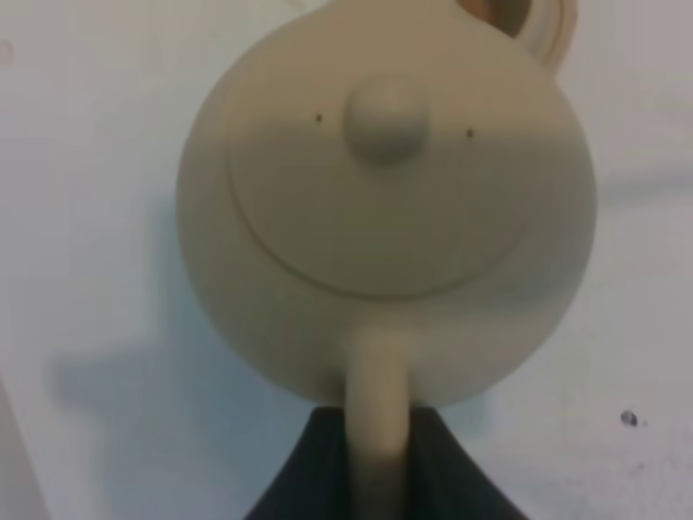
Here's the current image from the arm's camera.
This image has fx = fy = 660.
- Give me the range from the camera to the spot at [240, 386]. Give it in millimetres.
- 286 mm.
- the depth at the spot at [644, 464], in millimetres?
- 241 mm.
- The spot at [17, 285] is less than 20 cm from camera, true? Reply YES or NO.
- NO.
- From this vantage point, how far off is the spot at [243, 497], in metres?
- 0.292 m.
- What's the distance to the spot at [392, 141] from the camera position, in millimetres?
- 165 mm.
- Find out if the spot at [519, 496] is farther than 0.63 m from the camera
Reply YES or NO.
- NO.
